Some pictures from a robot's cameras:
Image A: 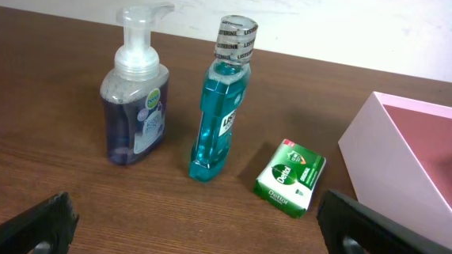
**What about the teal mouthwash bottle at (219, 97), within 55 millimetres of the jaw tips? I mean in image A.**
Nope.

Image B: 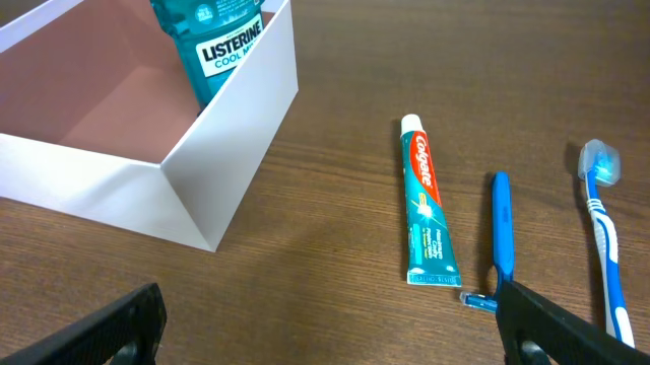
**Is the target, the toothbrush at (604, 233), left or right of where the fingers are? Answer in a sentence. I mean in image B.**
In the photo, the toothbrush at (604, 233) is found to the right of the gripper.

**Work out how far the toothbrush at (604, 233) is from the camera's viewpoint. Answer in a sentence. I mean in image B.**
The distance from the camera to the toothbrush at (604, 233) comes out to 219 millimetres.

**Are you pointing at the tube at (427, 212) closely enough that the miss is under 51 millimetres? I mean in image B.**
Nope.

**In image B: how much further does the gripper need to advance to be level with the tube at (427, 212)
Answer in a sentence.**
The approach-axis offset between the TCP and the tube at (427, 212) is 127 millimetres.

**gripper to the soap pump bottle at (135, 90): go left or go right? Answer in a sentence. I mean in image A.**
Relative to my fingers, the soap pump bottle at (135, 90) is on my left.

